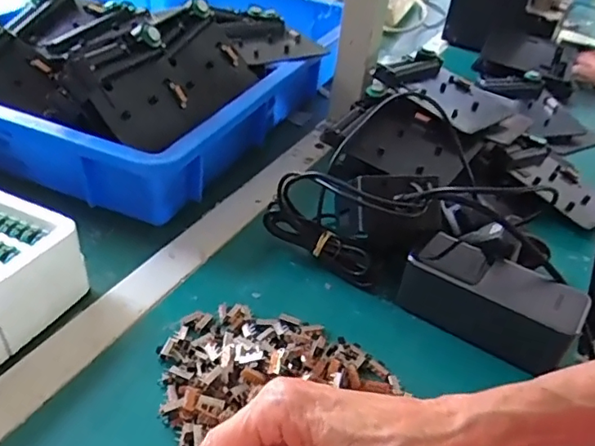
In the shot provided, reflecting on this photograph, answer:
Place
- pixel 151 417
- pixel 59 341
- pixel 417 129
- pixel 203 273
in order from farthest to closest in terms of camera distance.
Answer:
1. pixel 417 129
2. pixel 203 273
3. pixel 59 341
4. pixel 151 417

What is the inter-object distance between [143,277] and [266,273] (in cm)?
10.0

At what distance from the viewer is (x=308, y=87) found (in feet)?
2.502

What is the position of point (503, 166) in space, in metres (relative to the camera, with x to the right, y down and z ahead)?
(0.217, -0.057, 0.596)

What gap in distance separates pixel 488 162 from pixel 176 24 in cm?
34.9

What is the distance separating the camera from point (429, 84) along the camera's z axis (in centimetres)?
63.7

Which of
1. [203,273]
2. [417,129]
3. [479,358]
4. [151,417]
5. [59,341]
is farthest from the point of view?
[417,129]

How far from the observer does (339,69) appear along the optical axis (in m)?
0.698

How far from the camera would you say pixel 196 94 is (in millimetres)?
594

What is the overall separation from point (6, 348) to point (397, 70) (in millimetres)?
461

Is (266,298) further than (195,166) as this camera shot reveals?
No

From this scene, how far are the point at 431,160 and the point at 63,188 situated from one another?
0.361 m

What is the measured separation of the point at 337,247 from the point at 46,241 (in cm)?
22.2

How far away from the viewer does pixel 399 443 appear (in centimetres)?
22.6

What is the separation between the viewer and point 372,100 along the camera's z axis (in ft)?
1.956

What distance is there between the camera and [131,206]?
1.658ft

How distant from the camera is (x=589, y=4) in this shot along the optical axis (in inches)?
47.92

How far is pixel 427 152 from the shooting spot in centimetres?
58.2

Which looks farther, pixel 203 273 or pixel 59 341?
pixel 203 273

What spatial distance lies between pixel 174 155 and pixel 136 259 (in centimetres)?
9.4

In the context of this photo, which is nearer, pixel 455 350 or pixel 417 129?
pixel 455 350

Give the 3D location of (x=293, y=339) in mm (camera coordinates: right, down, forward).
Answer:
(-3, 83, 384)

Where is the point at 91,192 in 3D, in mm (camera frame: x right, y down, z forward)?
(-186, -26, 508)
